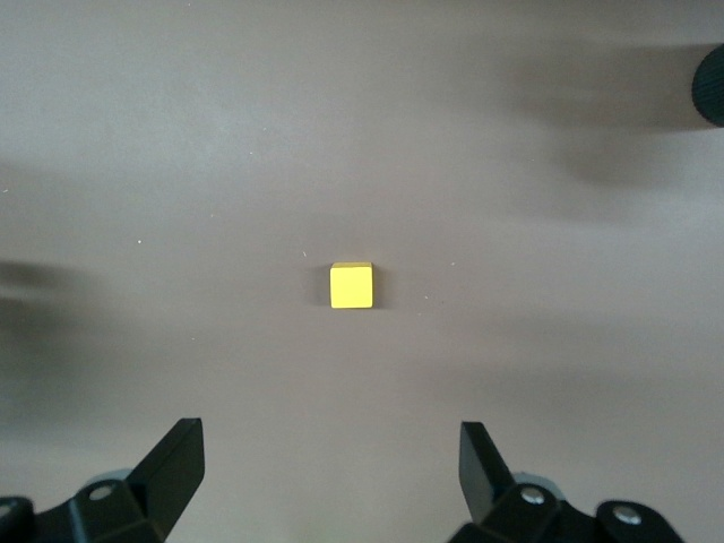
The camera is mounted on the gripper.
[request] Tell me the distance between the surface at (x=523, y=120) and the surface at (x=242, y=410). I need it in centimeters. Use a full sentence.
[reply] Taking depth into account, the surface at (x=523, y=120) and the surface at (x=242, y=410) are 53.0 cm apart.
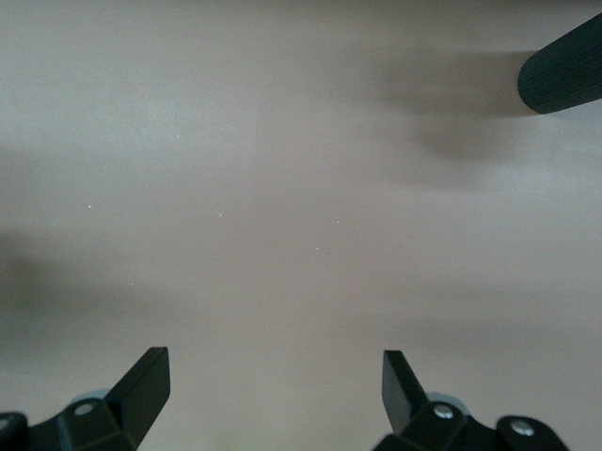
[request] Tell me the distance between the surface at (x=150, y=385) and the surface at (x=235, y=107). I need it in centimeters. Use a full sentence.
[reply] Taking depth into account, the surface at (x=150, y=385) and the surface at (x=235, y=107) are 51.0 cm apart.
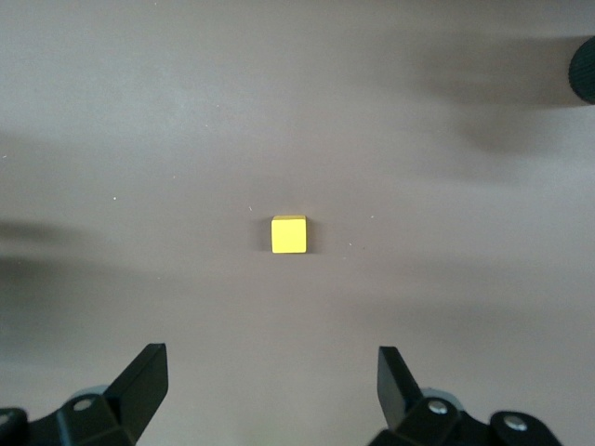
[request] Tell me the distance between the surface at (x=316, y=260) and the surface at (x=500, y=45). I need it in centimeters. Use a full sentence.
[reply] Taking depth into account, the surface at (x=316, y=260) and the surface at (x=500, y=45) are 41.6 cm apart.
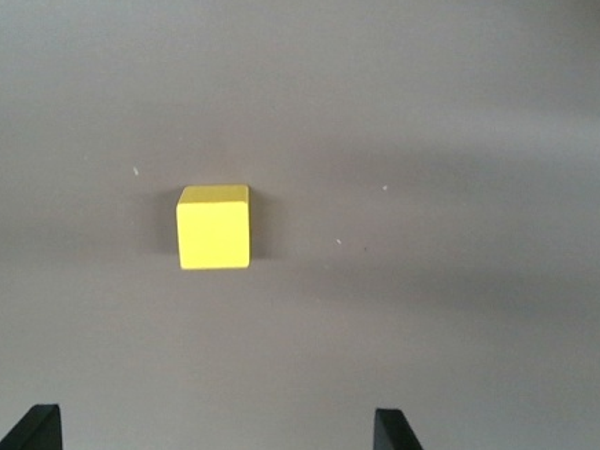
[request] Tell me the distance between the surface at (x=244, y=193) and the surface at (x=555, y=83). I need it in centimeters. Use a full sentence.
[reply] Taking depth into account, the surface at (x=244, y=193) and the surface at (x=555, y=83) are 23.7 cm apart.
